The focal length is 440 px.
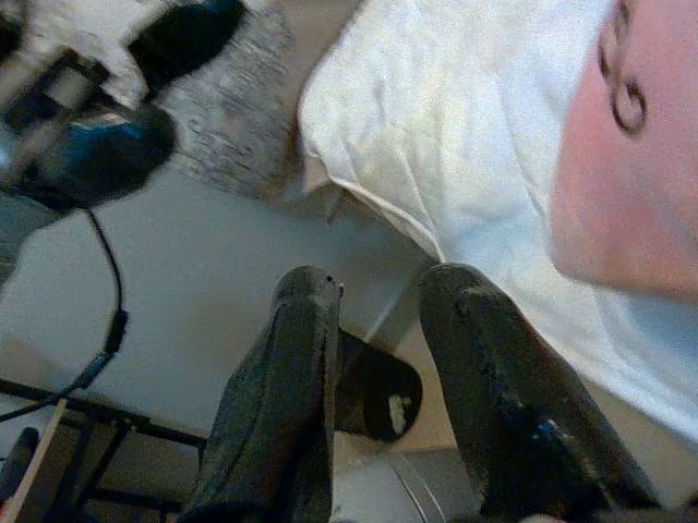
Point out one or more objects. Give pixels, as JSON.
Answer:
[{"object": "pillow", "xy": [634, 196]}]

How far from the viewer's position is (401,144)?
14.56 inches

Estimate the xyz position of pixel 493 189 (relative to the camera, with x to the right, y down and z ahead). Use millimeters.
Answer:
(88, -42, 270)

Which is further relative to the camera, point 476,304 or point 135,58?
point 135,58

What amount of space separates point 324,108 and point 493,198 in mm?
336

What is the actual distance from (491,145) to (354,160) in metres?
0.192

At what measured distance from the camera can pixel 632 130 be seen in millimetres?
161

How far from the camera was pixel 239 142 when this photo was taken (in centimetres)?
64.5

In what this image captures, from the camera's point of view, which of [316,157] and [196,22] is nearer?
[196,22]

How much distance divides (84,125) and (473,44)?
26.4 cm

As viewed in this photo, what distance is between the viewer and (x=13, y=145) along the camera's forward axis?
7.62 inches

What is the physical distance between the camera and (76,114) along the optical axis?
19.7 cm

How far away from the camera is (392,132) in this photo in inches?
15.22

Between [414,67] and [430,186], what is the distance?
0.138 metres

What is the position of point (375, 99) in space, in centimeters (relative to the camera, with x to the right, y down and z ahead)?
(2.6, -15.7, 43.6)

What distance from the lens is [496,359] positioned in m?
0.065

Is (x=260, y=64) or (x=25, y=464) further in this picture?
(x=25, y=464)

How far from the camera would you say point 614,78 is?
173 mm
